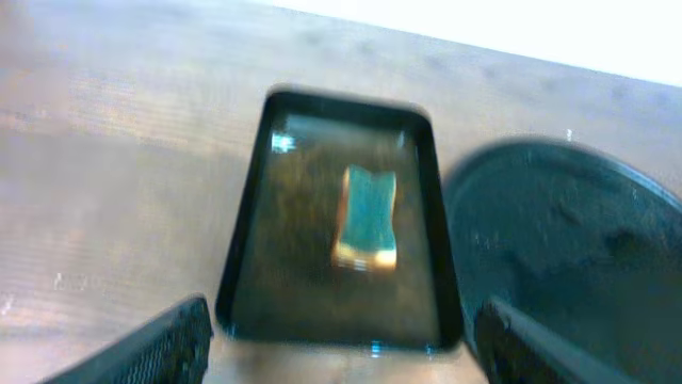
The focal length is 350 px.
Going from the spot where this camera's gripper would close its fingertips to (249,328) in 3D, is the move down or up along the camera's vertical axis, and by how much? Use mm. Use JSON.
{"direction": "down", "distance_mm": 72}

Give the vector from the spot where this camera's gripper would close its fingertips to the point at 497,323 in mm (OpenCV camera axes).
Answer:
(39, -1, -10)

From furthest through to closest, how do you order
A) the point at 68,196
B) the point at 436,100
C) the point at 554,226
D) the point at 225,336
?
the point at 436,100
the point at 554,226
the point at 68,196
the point at 225,336

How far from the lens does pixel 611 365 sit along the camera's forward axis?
0.30 metres

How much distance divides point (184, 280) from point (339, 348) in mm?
138

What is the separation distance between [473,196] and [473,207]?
1.4 cm

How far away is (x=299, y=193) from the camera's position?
0.35 metres

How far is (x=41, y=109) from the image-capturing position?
361 mm

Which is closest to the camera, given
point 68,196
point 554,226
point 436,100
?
point 68,196

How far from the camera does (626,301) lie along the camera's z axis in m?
0.34

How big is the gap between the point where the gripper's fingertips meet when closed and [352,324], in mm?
204

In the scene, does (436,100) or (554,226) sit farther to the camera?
(436,100)

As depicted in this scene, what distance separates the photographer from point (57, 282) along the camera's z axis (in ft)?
0.88

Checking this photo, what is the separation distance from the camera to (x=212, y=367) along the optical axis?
0.829 feet

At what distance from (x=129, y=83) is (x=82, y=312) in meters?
0.27

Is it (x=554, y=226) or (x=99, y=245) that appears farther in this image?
(x=554, y=226)

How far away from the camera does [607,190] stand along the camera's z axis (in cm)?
43.1

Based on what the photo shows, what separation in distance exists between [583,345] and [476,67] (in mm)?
414

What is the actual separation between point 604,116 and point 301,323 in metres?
0.56

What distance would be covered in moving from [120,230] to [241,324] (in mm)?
137

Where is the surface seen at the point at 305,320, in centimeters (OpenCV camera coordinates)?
(-3.1, 10.4, 28.0)

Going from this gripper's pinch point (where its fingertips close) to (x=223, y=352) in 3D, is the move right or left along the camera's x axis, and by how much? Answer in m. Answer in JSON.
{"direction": "left", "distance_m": 0.090}

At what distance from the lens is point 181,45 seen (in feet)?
1.51

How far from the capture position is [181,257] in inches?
11.64

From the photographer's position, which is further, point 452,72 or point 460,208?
point 452,72

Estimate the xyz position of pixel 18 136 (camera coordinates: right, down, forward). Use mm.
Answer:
(-320, -56, 337)

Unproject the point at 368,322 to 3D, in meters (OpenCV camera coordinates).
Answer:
(0.021, 0.108, 0.287)
